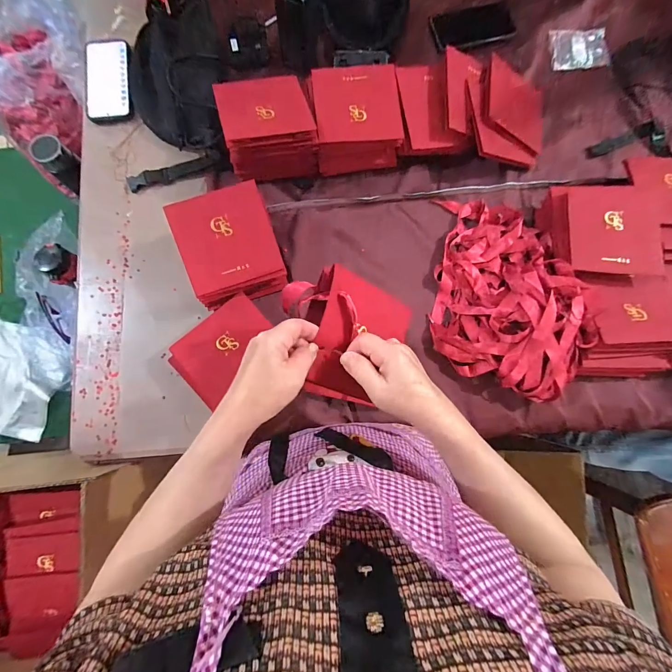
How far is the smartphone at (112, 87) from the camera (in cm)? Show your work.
Opposite edges: (105, 40), (110, 123)
Real size parallel to the image plane ≈ 15.3 cm
Size in the image = √((110 - 105)² + (123 - 40)²) = 83 px
Focal length ≈ 330 px
Depth = focal length · real size / size in the image = 330 · 15.3 / 83 = 60.8 cm
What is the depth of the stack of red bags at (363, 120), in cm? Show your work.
Opposite edges: (357, 66), (357, 172)
Real size parallel to the image plane ≈ 18.6 cm
Size in the image = 172 - 66 = 106 px
Depth = focal length · real size / size in the image = 330 · 18.6 / 106 = 57.9 cm
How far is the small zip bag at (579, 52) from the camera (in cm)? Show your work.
Opposite edges: (549, 50), (608, 50)
Real size parallel to the image plane ≈ 12.0 cm
Size in the image = 608 - 549 = 59 px
Depth = focal length · real size / size in the image = 330 · 12.0 / 59 = 67.1 cm
